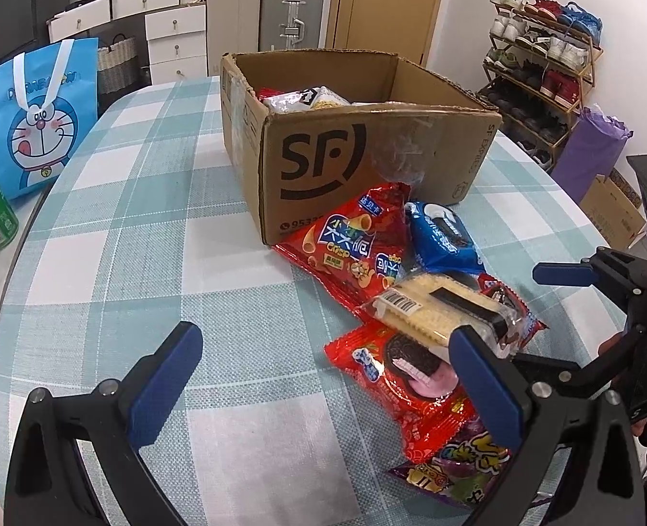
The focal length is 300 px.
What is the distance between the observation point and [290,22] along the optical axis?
1.350 meters

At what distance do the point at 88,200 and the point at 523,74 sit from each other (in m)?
2.311

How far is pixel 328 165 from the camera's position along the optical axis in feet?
0.656

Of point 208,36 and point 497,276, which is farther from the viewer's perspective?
point 208,36

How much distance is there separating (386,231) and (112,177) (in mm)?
334

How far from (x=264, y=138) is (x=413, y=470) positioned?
21.9 centimetres

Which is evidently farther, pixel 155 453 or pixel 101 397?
pixel 155 453

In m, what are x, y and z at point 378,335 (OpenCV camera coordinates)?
(0.034, 0.046, 0.181)

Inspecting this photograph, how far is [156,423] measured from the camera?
70 millimetres

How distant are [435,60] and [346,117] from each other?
3.494 m

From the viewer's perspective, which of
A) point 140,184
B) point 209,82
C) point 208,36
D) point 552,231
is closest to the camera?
point 140,184

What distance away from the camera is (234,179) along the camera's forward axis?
1.009 feet

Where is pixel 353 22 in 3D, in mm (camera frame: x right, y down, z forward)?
(290, -2346, 2182)

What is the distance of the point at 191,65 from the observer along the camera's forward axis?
4.747 ft

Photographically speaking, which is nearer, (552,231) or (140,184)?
(140,184)

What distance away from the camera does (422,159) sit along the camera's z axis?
0.231 meters

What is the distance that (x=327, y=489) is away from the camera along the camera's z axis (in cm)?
14.1

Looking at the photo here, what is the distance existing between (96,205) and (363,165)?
295 millimetres

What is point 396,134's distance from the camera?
0.198 meters

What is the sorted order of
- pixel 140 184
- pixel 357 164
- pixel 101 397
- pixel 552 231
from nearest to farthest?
1. pixel 101 397
2. pixel 357 164
3. pixel 140 184
4. pixel 552 231

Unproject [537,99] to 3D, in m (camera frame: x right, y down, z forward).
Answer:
(1.493, -1.096, 1.409)

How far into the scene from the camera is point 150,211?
0.864 feet

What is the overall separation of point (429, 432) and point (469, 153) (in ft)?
0.811
